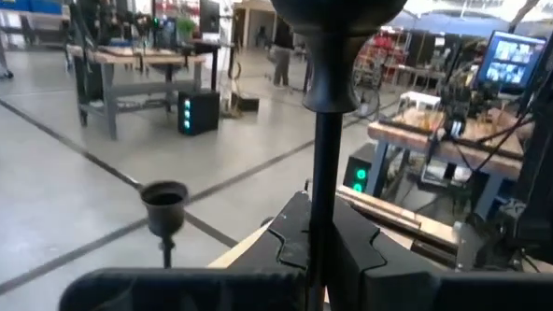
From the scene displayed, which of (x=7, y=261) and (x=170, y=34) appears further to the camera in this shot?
(x=170, y=34)

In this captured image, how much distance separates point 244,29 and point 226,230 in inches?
178.49

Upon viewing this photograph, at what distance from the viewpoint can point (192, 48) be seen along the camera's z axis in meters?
3.730

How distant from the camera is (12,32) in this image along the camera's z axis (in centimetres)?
462.8

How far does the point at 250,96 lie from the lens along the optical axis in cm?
477.9

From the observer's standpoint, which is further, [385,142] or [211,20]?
[211,20]

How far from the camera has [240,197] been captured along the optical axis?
2.475m

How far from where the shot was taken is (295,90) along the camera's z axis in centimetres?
621.0

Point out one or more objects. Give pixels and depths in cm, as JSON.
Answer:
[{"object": "candle holder", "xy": [334, 45], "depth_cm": 6.7}]

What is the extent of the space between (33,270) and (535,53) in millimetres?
3884

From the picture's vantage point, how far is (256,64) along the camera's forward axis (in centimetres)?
585.6

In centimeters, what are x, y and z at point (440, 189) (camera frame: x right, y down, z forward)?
(139.7, 28.7, 252.3)

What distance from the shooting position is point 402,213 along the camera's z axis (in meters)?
0.831

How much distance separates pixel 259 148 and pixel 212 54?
161.8cm

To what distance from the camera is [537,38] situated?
2.475m

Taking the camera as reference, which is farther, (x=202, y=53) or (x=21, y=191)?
(x=202, y=53)

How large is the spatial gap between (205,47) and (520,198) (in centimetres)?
392.2

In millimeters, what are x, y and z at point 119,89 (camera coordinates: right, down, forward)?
(-1594, -672, 3106)
